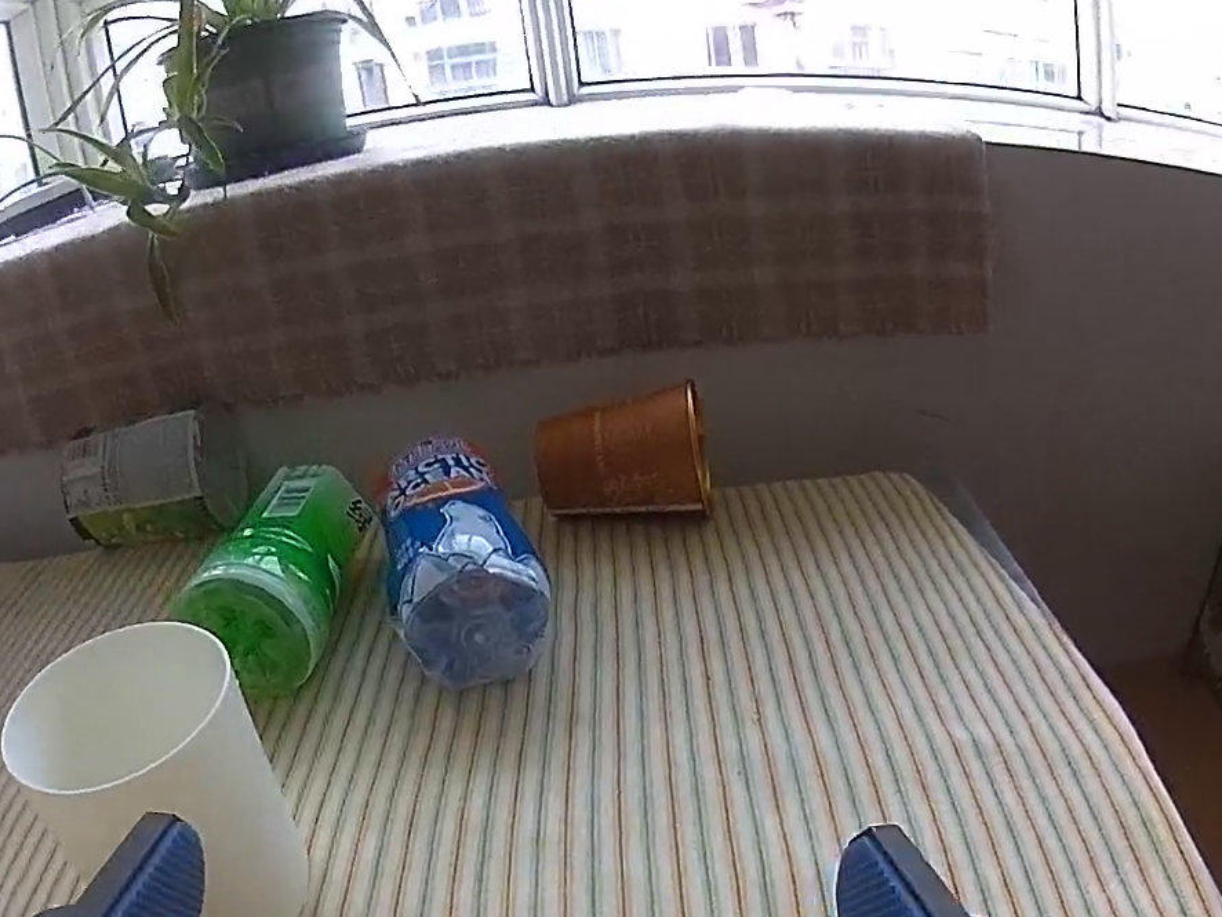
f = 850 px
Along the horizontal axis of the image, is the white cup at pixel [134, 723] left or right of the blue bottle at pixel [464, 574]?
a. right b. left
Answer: b.
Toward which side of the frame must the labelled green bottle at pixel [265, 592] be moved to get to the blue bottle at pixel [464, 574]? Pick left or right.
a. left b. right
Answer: b.
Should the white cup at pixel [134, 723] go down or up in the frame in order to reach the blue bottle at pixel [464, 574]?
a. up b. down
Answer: a.
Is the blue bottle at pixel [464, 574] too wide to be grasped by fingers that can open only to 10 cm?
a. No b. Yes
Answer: a.
